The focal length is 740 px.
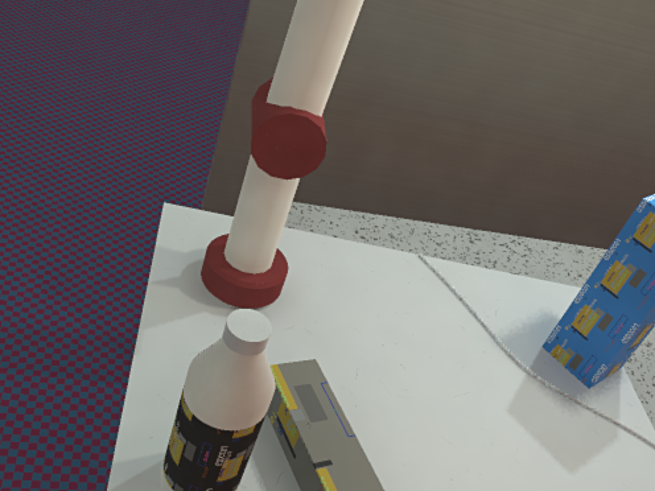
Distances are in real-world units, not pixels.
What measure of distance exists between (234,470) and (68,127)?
1752 mm

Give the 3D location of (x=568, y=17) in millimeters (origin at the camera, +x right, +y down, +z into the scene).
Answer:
(348, -329, 1080)

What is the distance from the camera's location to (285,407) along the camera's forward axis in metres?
0.614

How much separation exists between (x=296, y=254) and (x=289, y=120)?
248 mm

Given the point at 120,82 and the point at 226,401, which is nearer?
the point at 226,401

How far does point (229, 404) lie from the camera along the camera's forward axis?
0.482 metres

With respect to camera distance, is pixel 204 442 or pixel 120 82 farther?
pixel 120 82

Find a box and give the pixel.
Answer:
[635,283]

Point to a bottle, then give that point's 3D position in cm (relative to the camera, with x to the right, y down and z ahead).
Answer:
(219,416), at (-7.1, 11.3, 48.5)

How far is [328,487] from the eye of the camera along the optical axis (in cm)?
56.2

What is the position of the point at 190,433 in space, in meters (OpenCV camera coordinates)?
(-0.094, 0.130, 0.505)

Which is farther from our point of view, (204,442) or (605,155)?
(605,155)

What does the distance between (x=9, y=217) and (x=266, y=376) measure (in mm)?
1419

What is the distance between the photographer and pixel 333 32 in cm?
58.7

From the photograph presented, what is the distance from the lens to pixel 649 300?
2.412 ft

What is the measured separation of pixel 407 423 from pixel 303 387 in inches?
4.69

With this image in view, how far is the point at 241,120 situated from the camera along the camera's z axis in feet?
3.618

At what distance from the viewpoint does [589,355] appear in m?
0.797

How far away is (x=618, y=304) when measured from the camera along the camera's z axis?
760 millimetres
